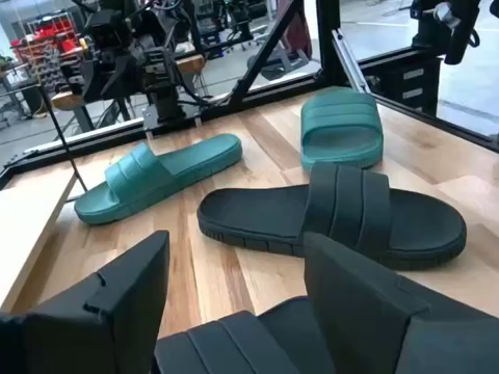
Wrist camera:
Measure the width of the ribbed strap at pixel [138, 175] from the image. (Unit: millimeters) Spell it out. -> Seventy-three millimetres
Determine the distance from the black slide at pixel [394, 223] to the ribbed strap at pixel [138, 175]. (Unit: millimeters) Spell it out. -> Three hundred five millimetres
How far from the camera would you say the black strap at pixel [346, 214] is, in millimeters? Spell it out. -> Two hundred eighty-six millimetres
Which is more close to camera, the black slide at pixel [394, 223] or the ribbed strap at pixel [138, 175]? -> The black slide
